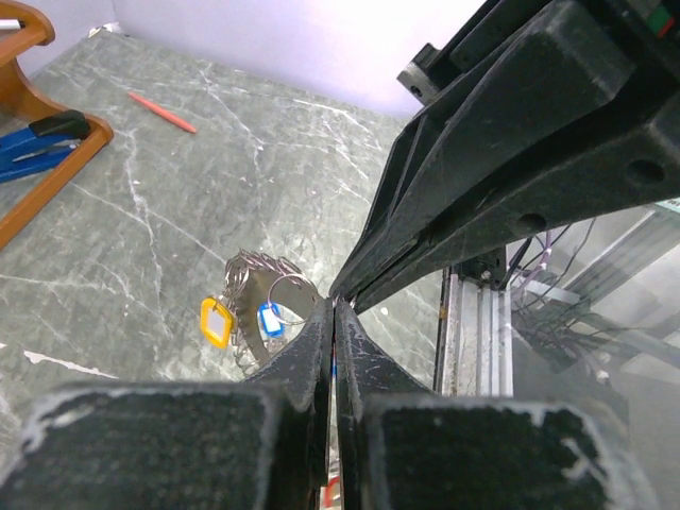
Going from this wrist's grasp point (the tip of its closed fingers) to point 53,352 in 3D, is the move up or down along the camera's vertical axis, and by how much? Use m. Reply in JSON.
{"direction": "down", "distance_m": 0.079}

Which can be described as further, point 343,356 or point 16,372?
point 16,372

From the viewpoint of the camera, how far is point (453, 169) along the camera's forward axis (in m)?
0.119

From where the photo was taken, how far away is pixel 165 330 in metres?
0.464

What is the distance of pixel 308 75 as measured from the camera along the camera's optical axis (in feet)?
2.701

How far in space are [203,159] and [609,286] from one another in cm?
104.0

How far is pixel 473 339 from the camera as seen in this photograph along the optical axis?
53.7 cm

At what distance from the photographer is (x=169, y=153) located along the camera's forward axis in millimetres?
626

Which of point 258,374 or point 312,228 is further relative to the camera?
point 312,228

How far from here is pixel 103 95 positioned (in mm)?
676

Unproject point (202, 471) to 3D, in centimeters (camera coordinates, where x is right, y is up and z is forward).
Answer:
(-1.0, -1.6, 3.1)

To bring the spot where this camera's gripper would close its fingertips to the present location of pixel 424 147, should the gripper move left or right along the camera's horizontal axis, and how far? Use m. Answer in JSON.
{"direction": "right", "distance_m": 0.031}

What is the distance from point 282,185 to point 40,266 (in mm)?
325

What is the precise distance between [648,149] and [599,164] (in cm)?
1.0

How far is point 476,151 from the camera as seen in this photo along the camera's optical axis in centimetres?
11.2

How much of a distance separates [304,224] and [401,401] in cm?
56.7

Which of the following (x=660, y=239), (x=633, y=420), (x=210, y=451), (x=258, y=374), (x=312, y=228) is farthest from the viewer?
(x=660, y=239)

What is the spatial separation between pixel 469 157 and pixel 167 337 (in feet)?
1.410

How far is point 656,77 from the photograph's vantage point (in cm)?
8.8

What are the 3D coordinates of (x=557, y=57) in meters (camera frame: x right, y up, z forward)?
(0.045, 0.041, 0.084)

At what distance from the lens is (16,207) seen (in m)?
0.490

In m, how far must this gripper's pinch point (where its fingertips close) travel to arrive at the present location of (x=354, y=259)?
0.022

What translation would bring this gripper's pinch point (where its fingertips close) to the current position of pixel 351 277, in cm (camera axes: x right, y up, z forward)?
(0.3, 1.1, 0.8)

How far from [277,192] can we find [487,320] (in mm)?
348

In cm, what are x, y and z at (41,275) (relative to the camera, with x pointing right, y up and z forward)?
(-34.2, -2.1, 47.4)

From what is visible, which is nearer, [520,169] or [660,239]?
[520,169]

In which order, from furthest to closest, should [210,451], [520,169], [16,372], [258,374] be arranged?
1. [16,372]
2. [520,169]
3. [258,374]
4. [210,451]
